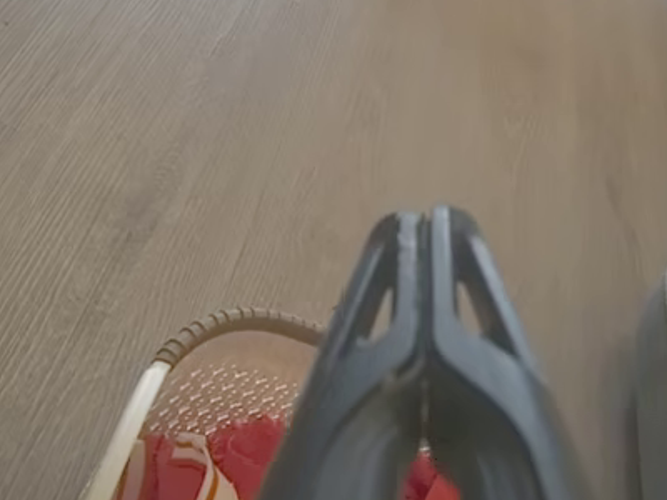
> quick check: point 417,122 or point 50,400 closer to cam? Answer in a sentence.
Point 50,400 is closer.
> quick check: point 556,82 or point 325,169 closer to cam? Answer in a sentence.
Point 325,169 is closer.
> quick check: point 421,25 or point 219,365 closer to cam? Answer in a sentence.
Point 219,365 is closer.
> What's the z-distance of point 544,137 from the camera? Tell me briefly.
94.9 centimeters, roughly.
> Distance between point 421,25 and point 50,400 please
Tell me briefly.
Just about 59.5 centimeters.
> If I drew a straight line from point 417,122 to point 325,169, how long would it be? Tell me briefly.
Around 14.7 centimeters.
